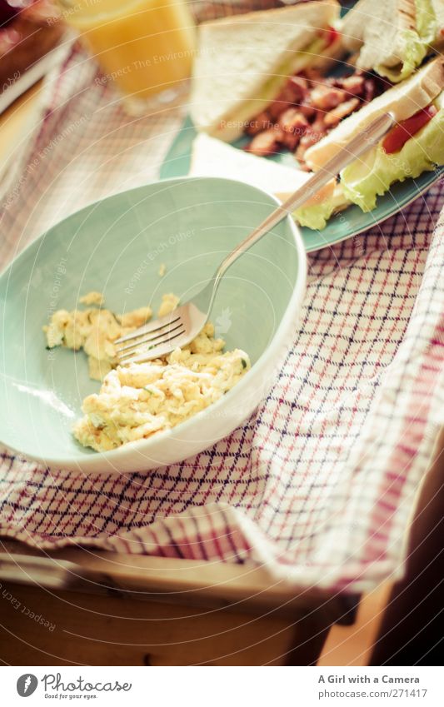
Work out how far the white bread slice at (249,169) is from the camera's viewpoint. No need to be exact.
55 centimetres.
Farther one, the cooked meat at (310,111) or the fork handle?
The cooked meat.
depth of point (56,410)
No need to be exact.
48 centimetres.
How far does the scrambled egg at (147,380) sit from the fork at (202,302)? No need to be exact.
6 centimetres.
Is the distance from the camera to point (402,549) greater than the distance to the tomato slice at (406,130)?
Nope.
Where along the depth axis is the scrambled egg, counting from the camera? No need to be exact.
46 centimetres.
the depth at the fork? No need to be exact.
49 centimetres.
